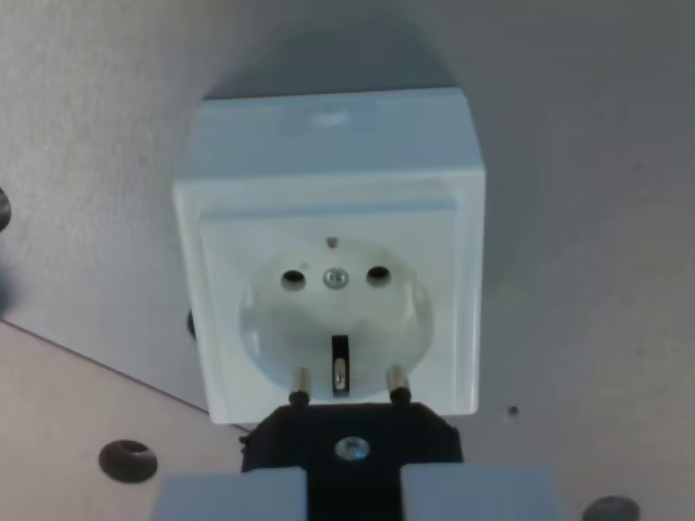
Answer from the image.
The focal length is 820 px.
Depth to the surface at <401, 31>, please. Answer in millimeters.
About 189mm from the camera.

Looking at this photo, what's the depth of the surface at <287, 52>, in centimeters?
Somewhere near 19.1cm.

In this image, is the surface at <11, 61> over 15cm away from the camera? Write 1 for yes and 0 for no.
1

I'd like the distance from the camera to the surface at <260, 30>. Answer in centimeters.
18.9cm, roughly.

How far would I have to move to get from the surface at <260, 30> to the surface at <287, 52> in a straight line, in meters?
Just about 0.008m.

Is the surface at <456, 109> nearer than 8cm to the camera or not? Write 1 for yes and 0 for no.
0

